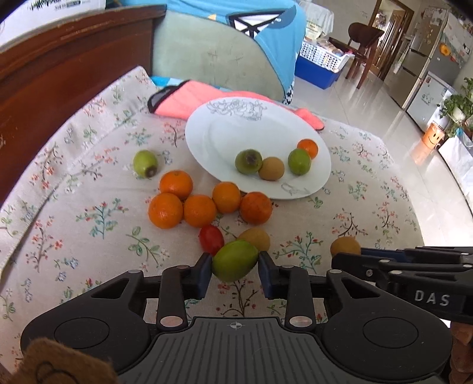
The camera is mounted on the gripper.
Q1. Judging by depth from the camera, is the orange fruit at pixel (165, 209) farther or closer than the pink cloth at pixel (189, 96)? Answer in JSON.
A1. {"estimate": "closer"}

Q2. To end up at the white plate at pixel (224, 127), does the orange fruit at pixel (165, 209) have to move farther from the camera or closer to it? Answer in JSON.
A2. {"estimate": "farther"}

Q3. In this wrist-camera shot, is the orange fruit at pixel (165, 209) to the right or the left of the green fruit at pixel (237, 258)? Answer in JSON.
A3. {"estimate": "left"}

Q4. Is the green fruit at pixel (237, 258) wider than 2 cm across? Answer in JSON.
A4. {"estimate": true}

Q5. The pink cloth at pixel (189, 96) remains still. In the picture, must the green fruit at pixel (237, 258) travel down or up to get to it? Answer in JSON.
A5. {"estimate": "up"}

